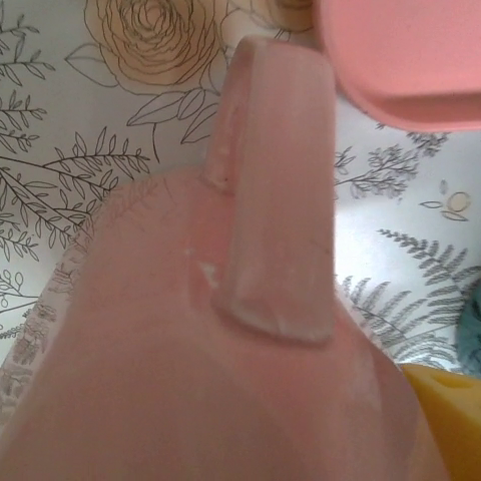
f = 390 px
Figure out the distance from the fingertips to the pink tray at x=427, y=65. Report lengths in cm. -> 11 centimetres
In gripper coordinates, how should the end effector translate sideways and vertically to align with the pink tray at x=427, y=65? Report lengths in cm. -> right: 7 centimetres / up: 7 centimetres
